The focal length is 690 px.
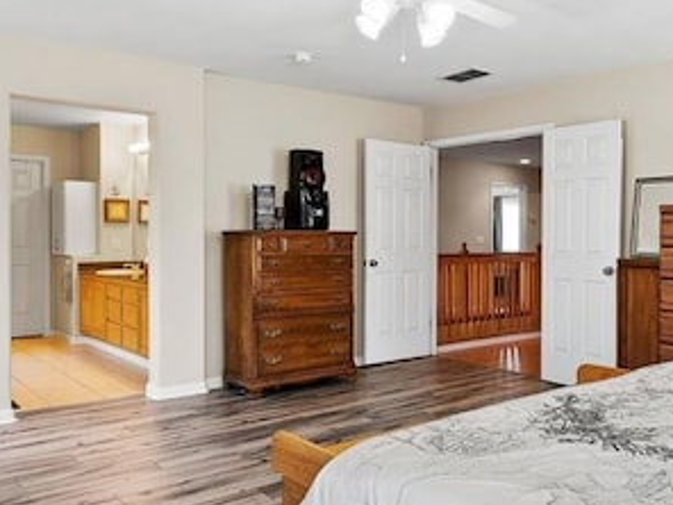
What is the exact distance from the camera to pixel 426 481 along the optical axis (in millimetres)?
1628

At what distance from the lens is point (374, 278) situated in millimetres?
6652

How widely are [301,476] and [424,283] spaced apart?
16.3 feet

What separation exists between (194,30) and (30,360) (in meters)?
4.24

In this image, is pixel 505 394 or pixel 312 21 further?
pixel 505 394

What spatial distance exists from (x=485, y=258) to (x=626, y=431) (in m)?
6.15

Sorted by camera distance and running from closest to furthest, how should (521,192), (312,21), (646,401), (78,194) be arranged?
(646,401) → (312,21) → (78,194) → (521,192)

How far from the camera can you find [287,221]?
6095mm

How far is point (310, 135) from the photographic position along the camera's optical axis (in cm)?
637

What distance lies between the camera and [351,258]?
602cm

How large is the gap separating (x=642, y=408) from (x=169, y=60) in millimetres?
4435

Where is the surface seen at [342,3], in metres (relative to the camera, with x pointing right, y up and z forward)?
(0.05, 1.39, 3.87)

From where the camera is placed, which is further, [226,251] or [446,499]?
[226,251]

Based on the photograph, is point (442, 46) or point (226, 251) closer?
point (442, 46)

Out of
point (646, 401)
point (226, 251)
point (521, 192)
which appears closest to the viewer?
point (646, 401)

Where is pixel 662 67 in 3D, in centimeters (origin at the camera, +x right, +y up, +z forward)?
(241, 137, 470)

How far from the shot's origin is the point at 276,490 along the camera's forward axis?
3577mm

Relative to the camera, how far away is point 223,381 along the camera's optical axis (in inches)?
236

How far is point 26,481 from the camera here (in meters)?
3.98

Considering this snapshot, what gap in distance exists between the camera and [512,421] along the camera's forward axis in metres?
2.07

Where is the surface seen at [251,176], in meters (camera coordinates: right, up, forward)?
(-0.67, 0.66, 6.12)

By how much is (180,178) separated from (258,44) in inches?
51.9

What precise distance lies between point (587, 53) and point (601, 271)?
169 cm
